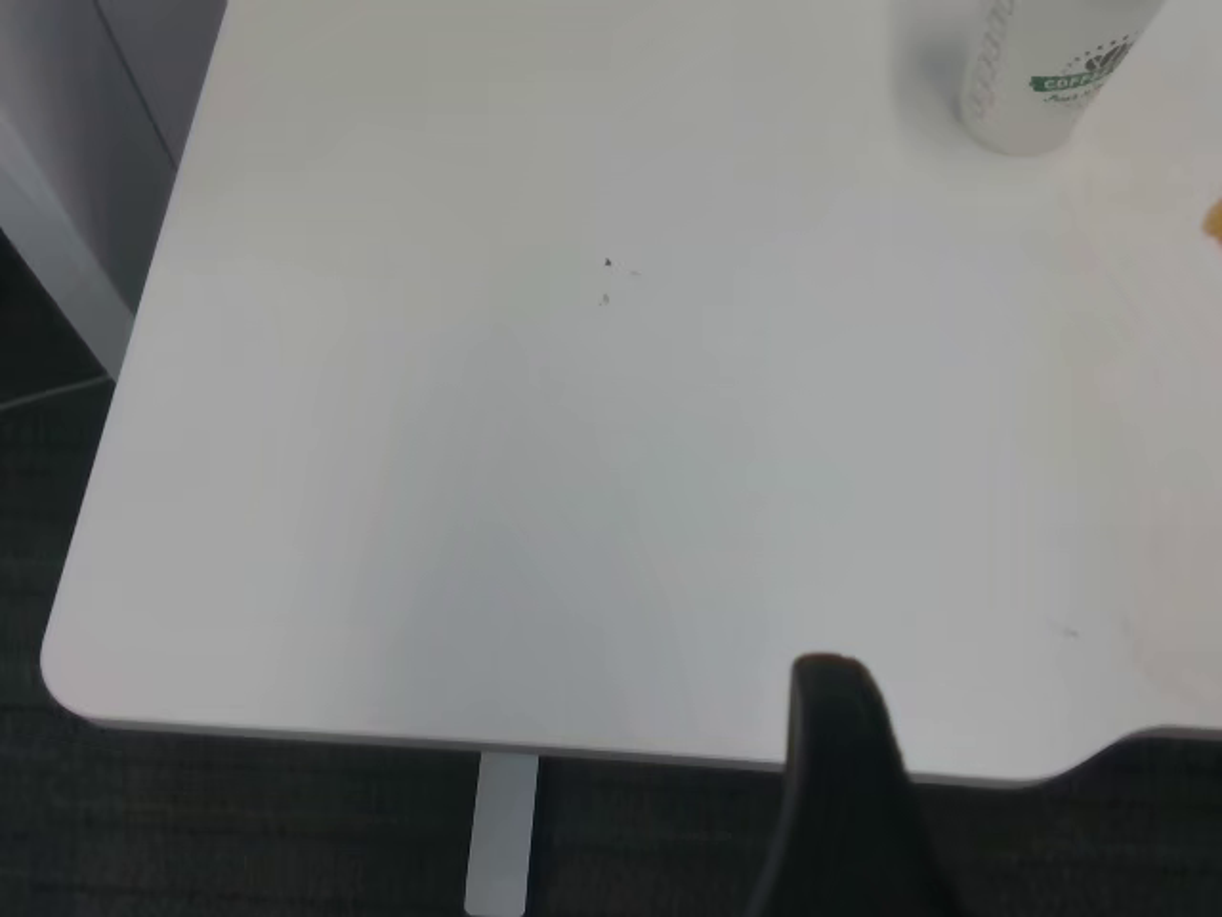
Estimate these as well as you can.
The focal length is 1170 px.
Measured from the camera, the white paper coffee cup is 54.4 centimetres away.
